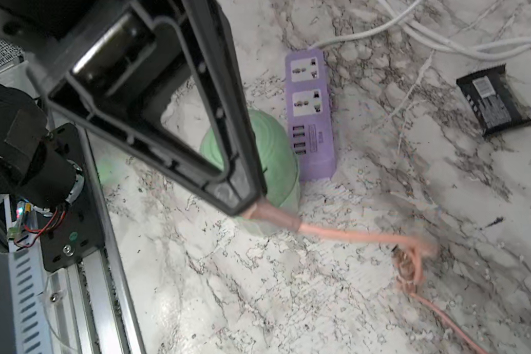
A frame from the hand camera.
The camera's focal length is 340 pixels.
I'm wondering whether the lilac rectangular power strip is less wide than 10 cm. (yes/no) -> yes
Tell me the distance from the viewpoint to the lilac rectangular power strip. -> It's roughly 42.0 cm from the lens.
